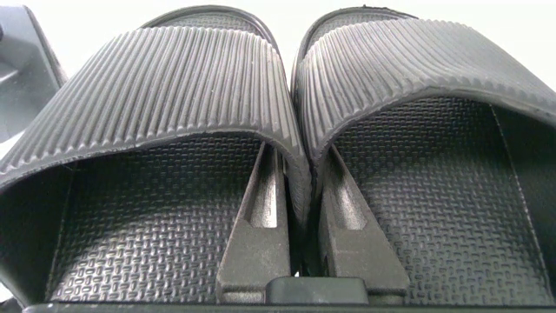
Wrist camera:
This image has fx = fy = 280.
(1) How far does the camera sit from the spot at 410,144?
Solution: 131 millimeters.
